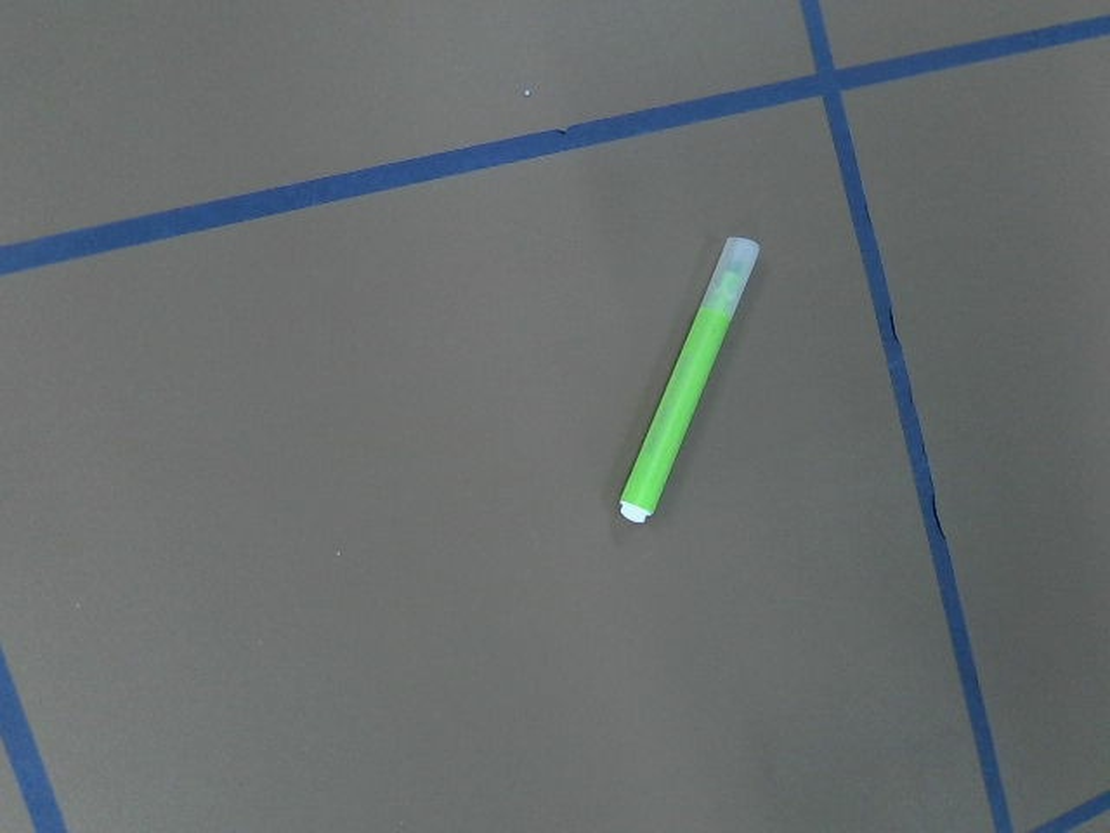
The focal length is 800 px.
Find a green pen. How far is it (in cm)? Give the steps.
Pixel: (677, 408)
Opposite edges: (631, 519), (745, 237)
Size in pixels = √((745 − 631)² + (519 − 237)²) = 304 px
Physical size ≈ 13.4 cm
Distance from the camera = focal length × physical size / size in pixels = 800 × 13.4 / 304 = 35.3 cm
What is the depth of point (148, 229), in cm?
30.7
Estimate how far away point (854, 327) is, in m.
0.385
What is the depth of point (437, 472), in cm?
33.7
